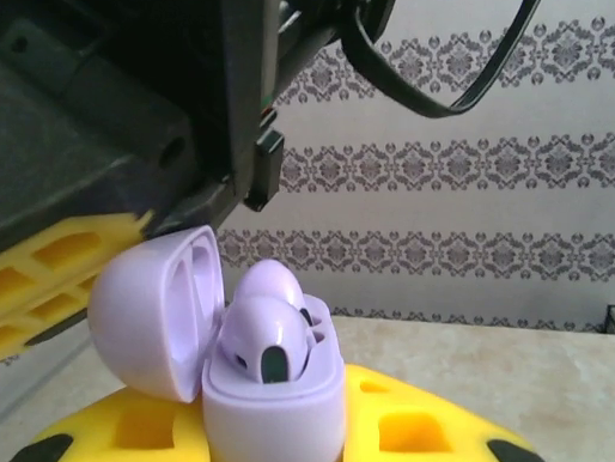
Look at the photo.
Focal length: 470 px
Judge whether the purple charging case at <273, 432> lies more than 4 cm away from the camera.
Yes
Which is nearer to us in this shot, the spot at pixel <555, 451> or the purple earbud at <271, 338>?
purple earbud at <271, 338>
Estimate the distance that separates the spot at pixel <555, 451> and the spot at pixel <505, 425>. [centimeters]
4.7
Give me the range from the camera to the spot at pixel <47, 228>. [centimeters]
6.0
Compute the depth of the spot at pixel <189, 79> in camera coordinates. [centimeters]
7.0
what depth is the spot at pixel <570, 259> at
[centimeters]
65.4
